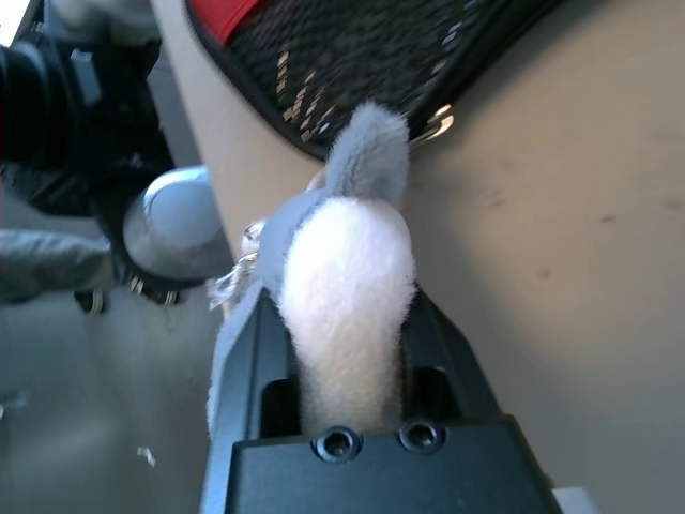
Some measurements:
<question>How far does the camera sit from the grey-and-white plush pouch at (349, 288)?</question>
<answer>10 cm</answer>
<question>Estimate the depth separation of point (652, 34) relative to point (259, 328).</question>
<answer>3 cm</answer>
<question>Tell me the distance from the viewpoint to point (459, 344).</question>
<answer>9 cm</answer>
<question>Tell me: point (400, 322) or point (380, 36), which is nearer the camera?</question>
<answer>Point (400, 322)</answer>
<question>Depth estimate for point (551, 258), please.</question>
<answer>15 cm</answer>
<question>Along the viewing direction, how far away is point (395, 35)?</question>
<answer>16 cm</answer>
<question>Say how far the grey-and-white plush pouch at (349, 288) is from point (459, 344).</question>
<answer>3 cm</answer>
